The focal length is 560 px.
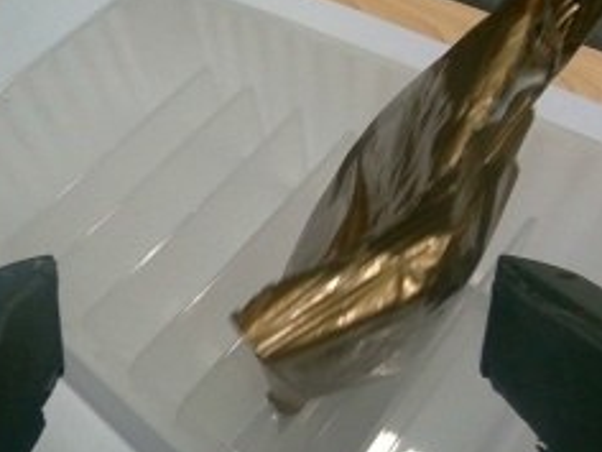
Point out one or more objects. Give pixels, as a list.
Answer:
- clear ribbed plastic tray [108,141]

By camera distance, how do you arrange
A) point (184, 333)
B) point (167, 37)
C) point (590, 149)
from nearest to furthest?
point (590, 149) → point (184, 333) → point (167, 37)

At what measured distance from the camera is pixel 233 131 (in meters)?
0.25

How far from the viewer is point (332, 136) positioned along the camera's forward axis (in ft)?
0.80

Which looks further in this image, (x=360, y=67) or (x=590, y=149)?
(x=360, y=67)

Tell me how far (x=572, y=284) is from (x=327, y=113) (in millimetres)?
163

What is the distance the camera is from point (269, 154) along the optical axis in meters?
0.24

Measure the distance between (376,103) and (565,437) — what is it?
161mm

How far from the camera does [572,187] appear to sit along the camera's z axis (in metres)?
0.19

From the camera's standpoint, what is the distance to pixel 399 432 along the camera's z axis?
0.723 ft

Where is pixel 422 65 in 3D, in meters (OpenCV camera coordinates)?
(0.068, -0.093, 0.338)

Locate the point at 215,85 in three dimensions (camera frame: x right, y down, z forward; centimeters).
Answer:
(-4.1, -6.6, 26.3)

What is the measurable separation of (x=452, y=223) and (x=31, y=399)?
0.08m

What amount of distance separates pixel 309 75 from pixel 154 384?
13.7 cm

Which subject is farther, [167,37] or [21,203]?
[167,37]

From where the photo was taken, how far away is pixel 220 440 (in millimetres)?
196

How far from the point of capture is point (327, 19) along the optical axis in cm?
37.1

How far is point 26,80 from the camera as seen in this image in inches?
8.86
